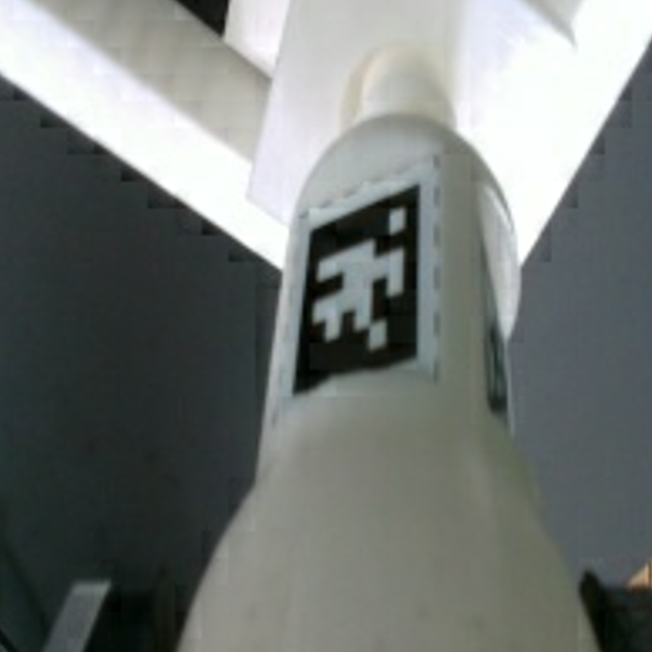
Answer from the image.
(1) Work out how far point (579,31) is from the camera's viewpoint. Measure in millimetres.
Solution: The depth is 142mm.
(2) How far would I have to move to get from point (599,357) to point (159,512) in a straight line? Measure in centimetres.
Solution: I get 25.3cm.
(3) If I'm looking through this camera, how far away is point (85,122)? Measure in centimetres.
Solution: Approximately 18.4cm.
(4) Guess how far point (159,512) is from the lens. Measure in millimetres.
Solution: 334mm from the camera.
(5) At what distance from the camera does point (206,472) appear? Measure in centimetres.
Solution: 31.0cm from the camera.
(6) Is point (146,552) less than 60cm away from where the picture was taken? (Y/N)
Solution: Y
